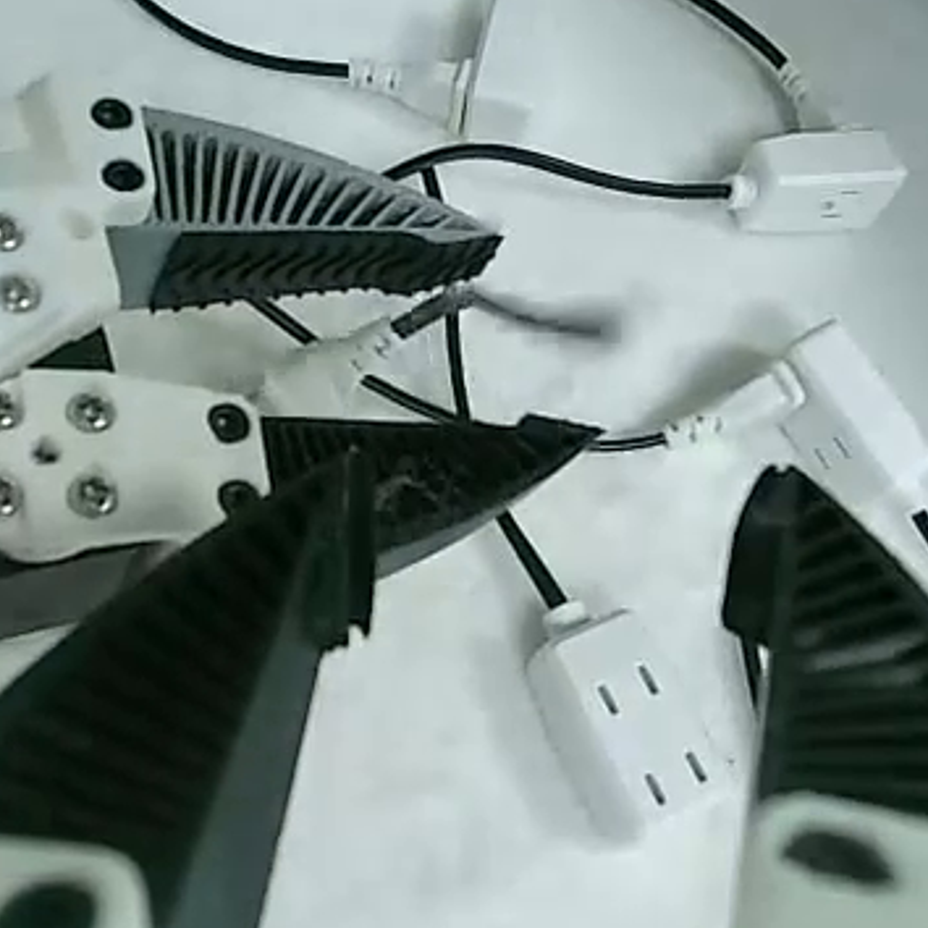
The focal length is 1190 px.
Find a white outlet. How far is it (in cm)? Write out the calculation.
Location: (630, 711)
Endpoints: (551, 743), (677, 684)
Size in pixels = √((677 − 551)² + (743 − 684)²) = 139 px
True size ≈ 3.4 cm
Depth = focal length × true size / size in pixels = 1190 × 3.4 / 139 = 29.1 cm
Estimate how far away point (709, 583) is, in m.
0.325
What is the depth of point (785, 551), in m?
0.113
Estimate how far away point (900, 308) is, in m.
0.388
